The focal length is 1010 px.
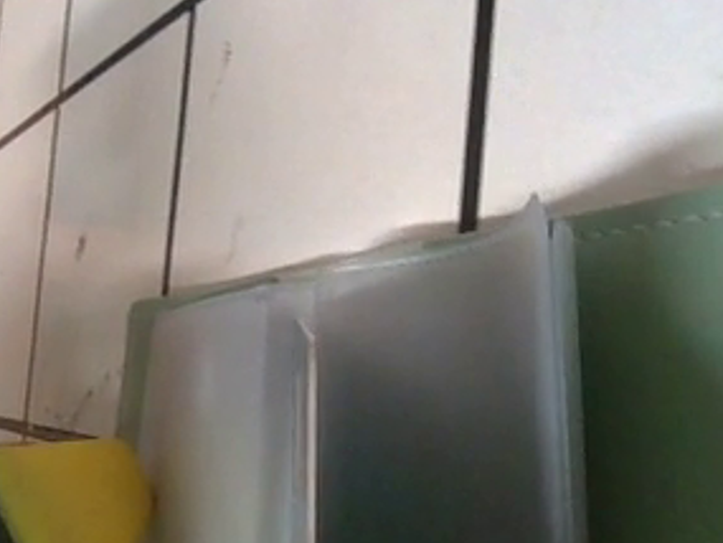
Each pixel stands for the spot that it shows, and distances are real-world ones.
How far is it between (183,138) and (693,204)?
14.0 cm

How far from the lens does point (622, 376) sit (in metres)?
0.101

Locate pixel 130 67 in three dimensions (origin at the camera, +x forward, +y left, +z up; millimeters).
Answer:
(252, 58, 51)

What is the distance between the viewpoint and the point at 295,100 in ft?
0.578

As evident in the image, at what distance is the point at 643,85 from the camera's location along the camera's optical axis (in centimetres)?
11.0

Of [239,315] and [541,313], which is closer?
[541,313]

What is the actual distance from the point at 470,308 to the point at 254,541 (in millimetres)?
62

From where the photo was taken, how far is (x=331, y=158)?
0.535ft

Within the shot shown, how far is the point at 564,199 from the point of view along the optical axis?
0.385ft

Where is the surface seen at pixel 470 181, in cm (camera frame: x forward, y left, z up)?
(13.2, -1.4, 1.1)

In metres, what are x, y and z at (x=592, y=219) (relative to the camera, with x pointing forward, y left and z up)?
(0.108, -0.024, 0.005)

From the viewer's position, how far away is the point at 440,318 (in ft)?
0.377

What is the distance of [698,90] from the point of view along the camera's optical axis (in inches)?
4.09

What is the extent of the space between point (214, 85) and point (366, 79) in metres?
0.059

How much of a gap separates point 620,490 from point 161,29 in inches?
6.93

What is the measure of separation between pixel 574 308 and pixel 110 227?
6.73 inches

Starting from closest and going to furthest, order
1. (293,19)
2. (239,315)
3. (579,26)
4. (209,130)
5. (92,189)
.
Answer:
1. (579,26)
2. (239,315)
3. (293,19)
4. (209,130)
5. (92,189)

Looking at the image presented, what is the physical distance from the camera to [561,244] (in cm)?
10.0

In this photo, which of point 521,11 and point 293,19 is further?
point 293,19

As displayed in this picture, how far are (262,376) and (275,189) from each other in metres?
0.040

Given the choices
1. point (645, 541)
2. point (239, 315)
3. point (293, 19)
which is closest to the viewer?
point (645, 541)

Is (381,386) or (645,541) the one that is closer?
(645,541)

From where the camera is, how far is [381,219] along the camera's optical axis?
0.485 ft
